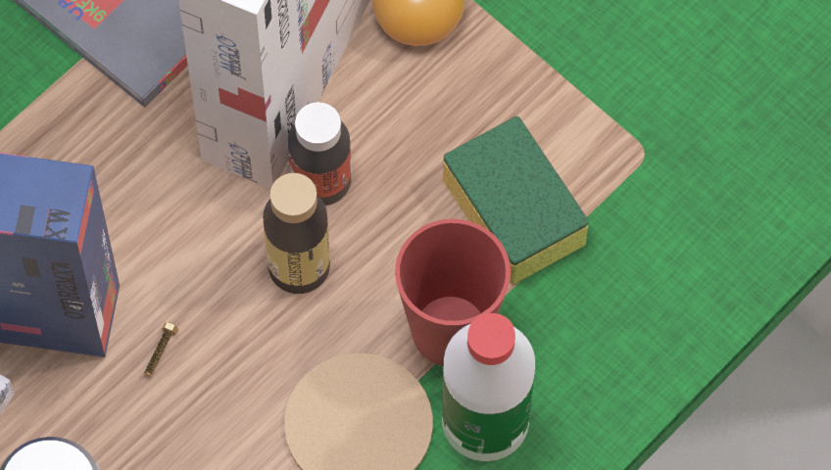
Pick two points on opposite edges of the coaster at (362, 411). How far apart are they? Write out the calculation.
True size ≈ 9.8 cm
Edges: (285, 411), (431, 411)
Size in pixels = 431 − 285 = 146 px
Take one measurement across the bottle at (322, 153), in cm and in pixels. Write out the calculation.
True size ≈ 4.1 cm
Edges: (289, 155), (350, 153)
Size in pixels = √((350 − 289)² + (155 − 153)²) = 61 px
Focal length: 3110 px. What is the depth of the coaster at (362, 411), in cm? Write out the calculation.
Distance from the camera = focal length × true size ÷ size in pixels = 3110 × 9.8 ÷ 146 = 208.8 cm
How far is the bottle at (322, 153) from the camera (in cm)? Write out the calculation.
Distance from the camera = focal length × true size ÷ size in pixels = 3110 × 4.1 ÷ 61 = 209.0 cm
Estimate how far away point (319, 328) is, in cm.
210.8
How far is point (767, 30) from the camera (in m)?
2.200
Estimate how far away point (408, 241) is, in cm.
202.1
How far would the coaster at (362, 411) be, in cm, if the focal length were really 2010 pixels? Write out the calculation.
Distance from the camera = focal length × true size ÷ size in pixels = 2010 × 9.8 ÷ 146 = 134.9 cm
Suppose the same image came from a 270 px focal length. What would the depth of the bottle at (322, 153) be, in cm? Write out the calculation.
Distance from the camera = focal length × true size ÷ size in pixels = 270 × 4.1 ÷ 61 = 18.1 cm
